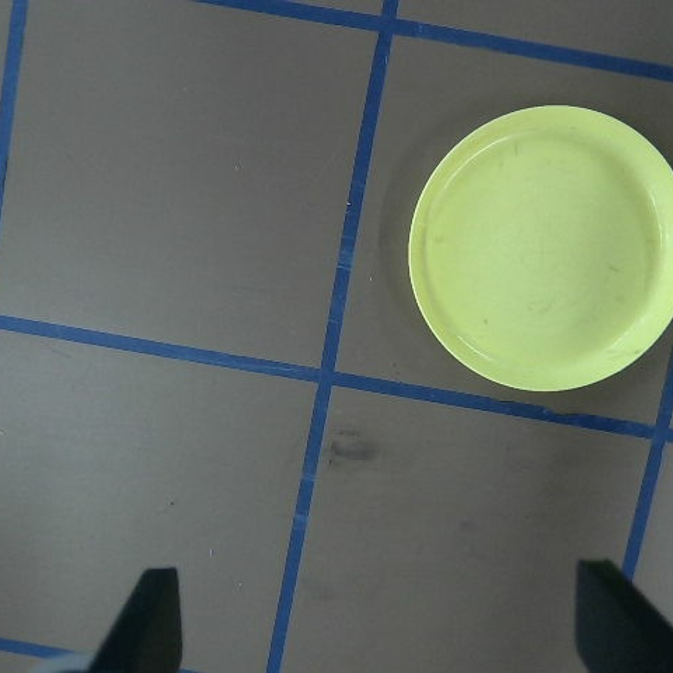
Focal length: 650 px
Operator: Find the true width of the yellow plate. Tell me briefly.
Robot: The yellow plate measures 18.4 centimeters across.
